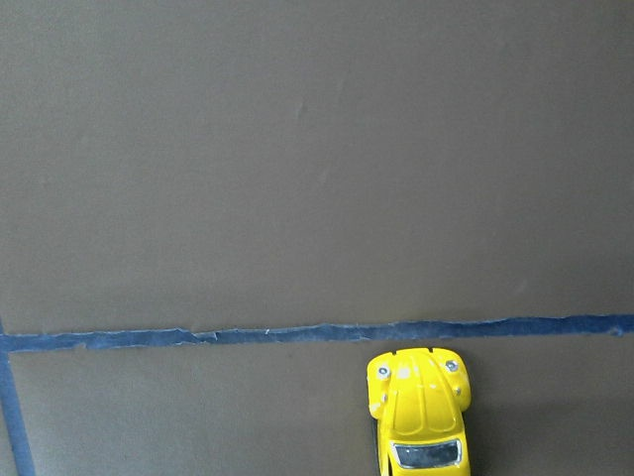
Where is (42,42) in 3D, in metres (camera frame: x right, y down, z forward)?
(-0.124, -0.089, 0.206)

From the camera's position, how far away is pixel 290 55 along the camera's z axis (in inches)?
8.03

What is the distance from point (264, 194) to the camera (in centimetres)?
21.8

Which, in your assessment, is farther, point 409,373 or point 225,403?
point 225,403

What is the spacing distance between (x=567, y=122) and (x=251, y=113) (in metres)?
0.142

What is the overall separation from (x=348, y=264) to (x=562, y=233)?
0.102 metres

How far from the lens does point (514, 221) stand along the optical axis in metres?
0.218

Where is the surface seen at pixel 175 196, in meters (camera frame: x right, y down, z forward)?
(-0.067, -0.021, 0.220)

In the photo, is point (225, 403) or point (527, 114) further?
point (225, 403)

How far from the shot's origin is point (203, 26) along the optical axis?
0.664ft

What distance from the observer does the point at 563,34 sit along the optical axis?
0.199 m

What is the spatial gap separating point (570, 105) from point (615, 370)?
0.441ft

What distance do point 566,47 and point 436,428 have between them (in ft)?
0.586

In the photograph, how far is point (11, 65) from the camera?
20.8 centimetres

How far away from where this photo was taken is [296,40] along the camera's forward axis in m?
0.202

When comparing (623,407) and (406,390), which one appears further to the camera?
(623,407)

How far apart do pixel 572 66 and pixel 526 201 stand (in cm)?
6.1

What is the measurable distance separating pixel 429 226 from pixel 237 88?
0.109m

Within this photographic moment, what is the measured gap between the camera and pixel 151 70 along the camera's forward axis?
0.207m

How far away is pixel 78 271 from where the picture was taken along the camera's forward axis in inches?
9.04

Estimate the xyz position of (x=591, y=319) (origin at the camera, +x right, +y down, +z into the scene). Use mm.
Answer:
(135, 39, 227)
